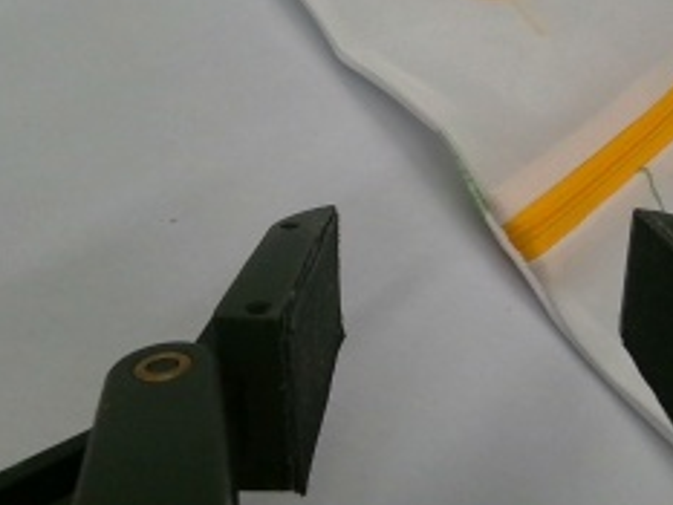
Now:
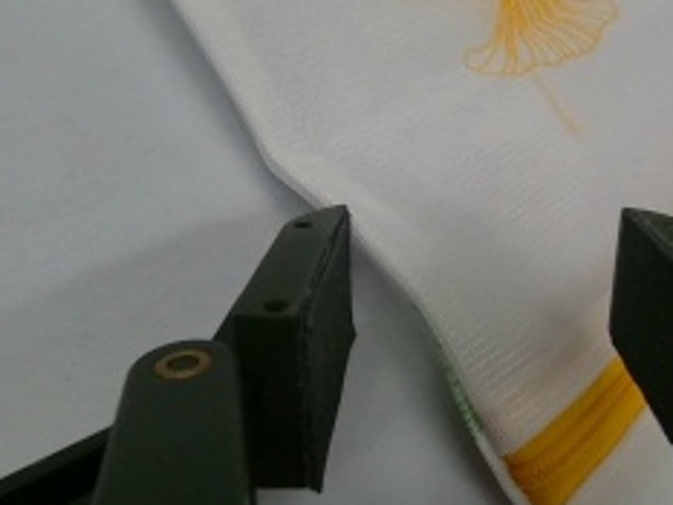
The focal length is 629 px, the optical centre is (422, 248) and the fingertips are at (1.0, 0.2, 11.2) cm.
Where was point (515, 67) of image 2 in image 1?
out of view
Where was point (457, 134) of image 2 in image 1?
[461, 39]
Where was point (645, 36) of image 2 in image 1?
out of view
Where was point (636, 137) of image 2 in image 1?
[587, 38]
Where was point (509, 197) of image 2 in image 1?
[499, 80]
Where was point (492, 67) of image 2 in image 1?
out of view
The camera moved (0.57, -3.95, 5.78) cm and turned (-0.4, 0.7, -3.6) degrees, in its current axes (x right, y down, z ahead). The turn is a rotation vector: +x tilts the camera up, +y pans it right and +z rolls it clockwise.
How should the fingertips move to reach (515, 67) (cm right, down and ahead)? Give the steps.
Match in image 1: out of view, so can't triangulate
Depth ≈ 14.2 cm
Right of the camera = (x - centre x) * depth / focal length = (515 - 422) * 14.2 / 629 = 2.1 cm
Down from the camera = (y - centre y) * depth / focal length = (67 - 248) * 14.2 / 629 = -4.1 cm
Offset = (right, down, depth) - fingertips = (2.1, -4.1, 14.2) - (1.0, 0.2, 11.2) = (1.1, -4.3, 3.0) cm
Would closing now pinch that exact spot? no
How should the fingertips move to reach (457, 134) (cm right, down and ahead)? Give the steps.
Match in image 1: (461, 39)
Lens distortion: small
Without the rotation = (461, 39) rotated by (0.4, -0.7, 3.6) degrees = (467, 37)
Parallax in y = 37 - 134 = -97 px
Pixels from centre = 37 - 248 = -211 px
Depth = (focal length * move down - pixels from centre * move ahead) / parallax = (629 * (-3.95) - (-211) * 5.78) / (-97) = (-2484.55 - (-1219.58)) / (-97) = -1264.97 / (-97) = 13.0 cm
Right of the camera = (x - centre x) * depth / focal length = (457 - 422) * 13.0 / 629 = 0.7 cm
Down from the camera = (y - centre y) * depth / focal length = (134 - 248) * 13.0 / 629 = -2.4 cm
Offset = (right, down, depth) - fingertips = (0.7, -2.4, 13.0) - (1.0, 0.2, 11.2) = (-0.3, -2.6, 1.8) cm
Would closing now pinch that exact spot? no
